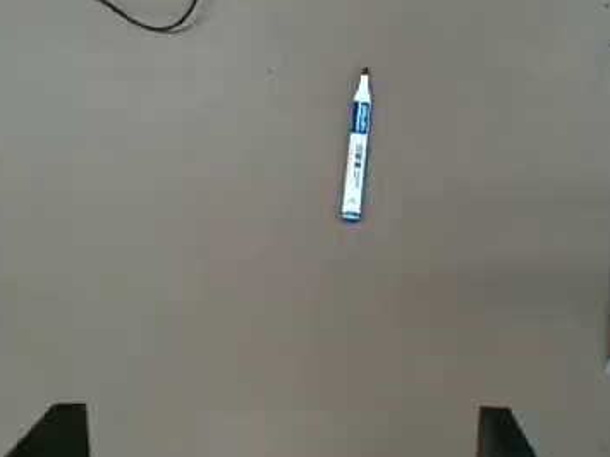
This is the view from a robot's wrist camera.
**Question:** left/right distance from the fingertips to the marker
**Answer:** right: 0.029 metres

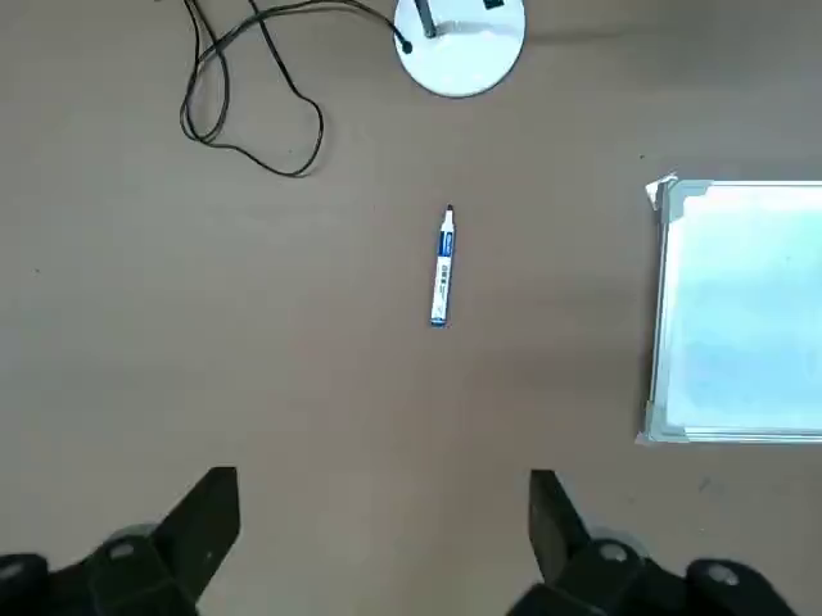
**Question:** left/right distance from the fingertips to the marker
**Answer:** right: 0.033 metres

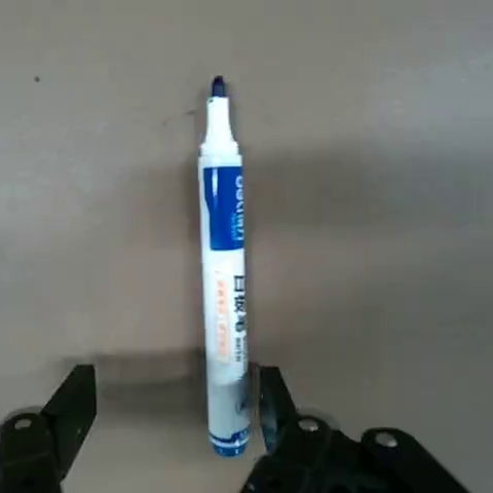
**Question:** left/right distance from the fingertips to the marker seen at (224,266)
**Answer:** right: 0.017 metres

